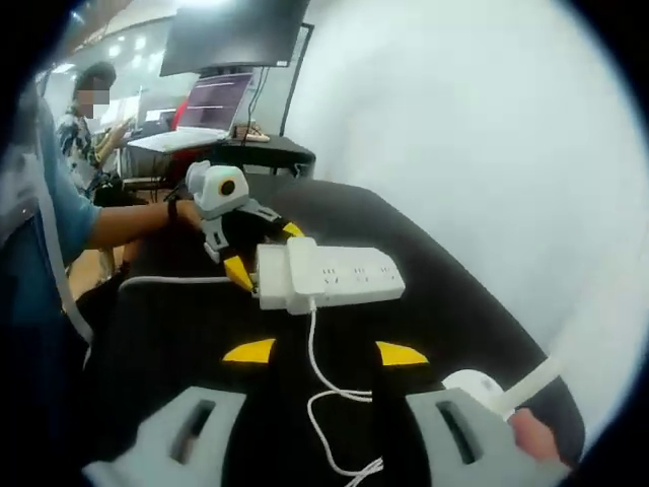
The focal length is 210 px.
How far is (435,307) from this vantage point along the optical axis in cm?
30.4

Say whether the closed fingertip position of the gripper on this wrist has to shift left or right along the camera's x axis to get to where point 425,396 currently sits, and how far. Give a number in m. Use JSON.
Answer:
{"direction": "right", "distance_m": 0.025}

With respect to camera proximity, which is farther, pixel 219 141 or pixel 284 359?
pixel 219 141

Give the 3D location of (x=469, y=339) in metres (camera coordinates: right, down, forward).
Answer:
(0.221, 0.145, 0.254)

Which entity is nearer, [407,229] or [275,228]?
[275,228]

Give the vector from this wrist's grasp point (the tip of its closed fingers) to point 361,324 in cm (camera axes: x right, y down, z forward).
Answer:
(3.2, 4.0, 11.9)

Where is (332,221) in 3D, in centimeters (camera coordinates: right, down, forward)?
(1.4, -5.3, 47.7)

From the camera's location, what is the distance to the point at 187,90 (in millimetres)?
1507

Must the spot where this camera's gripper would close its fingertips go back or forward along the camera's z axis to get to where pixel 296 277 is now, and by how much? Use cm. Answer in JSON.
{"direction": "forward", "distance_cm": 5.8}

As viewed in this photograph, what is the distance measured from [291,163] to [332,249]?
3.804ft

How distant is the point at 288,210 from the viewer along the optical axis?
0.47 m

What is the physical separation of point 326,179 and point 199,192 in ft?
3.40

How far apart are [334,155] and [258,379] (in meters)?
1.20

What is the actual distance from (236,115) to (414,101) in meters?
0.60

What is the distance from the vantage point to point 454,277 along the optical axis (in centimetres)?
40.5

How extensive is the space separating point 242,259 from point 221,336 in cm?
13.4

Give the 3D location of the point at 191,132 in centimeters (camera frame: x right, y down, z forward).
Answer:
(-49.4, -41.6, 59.5)

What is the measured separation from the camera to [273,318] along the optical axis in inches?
8.80

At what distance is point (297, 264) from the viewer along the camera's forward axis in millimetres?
195

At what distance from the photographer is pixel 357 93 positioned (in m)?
0.89

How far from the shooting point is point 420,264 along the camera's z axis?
1.354 ft

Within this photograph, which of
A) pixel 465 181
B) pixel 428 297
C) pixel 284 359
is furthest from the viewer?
pixel 465 181

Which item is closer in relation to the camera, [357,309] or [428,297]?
[357,309]

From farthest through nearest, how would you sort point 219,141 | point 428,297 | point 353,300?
point 219,141, point 428,297, point 353,300

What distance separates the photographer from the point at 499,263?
0.39m

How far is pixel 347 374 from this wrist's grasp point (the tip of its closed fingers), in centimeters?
9.3

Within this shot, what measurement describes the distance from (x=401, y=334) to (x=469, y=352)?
121mm
